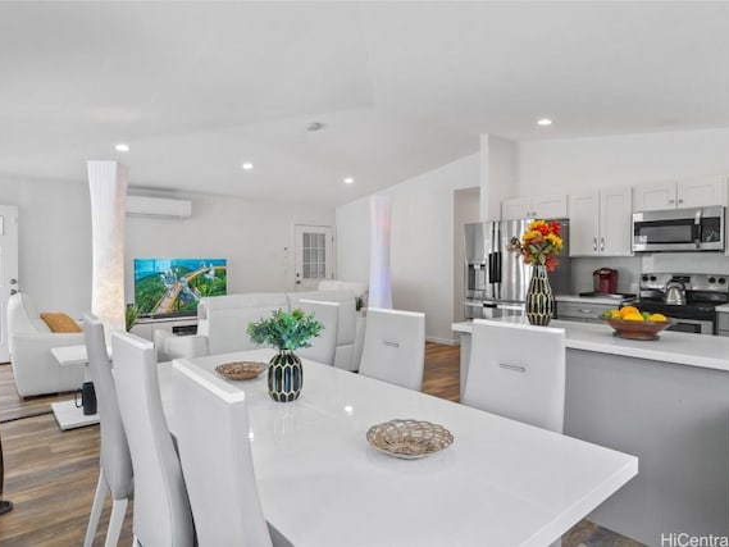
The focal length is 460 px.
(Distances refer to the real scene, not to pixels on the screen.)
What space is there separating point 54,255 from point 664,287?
23.2 ft

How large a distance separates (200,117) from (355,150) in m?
2.16

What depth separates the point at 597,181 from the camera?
4960 millimetres

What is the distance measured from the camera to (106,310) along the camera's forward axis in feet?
14.5

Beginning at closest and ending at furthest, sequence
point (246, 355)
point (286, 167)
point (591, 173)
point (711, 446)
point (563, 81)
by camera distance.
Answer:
point (711, 446) < point (246, 355) < point (563, 81) < point (591, 173) < point (286, 167)

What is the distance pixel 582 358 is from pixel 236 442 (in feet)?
6.42

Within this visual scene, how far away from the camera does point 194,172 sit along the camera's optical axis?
6.31 meters

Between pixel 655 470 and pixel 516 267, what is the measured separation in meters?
2.96

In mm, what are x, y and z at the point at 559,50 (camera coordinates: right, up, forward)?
(1204, 1380, 2897)

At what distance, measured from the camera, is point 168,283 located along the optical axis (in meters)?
6.78

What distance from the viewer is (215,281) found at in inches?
285

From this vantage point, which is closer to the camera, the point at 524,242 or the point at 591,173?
the point at 524,242

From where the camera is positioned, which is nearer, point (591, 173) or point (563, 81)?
point (563, 81)

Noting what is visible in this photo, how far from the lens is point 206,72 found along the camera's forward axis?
3.41 m

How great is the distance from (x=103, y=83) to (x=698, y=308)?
482 centimetres

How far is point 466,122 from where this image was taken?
4.81 m

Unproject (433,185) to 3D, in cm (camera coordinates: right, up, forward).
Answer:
(108, 138, 727)

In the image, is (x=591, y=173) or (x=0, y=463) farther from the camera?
(x=591, y=173)

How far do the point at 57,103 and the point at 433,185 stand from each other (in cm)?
507

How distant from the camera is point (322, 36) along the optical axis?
316 cm

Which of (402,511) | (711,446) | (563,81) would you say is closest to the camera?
(402,511)

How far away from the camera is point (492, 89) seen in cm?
373

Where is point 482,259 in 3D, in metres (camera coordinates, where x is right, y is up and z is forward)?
(1.30, 0.16, 5.16)
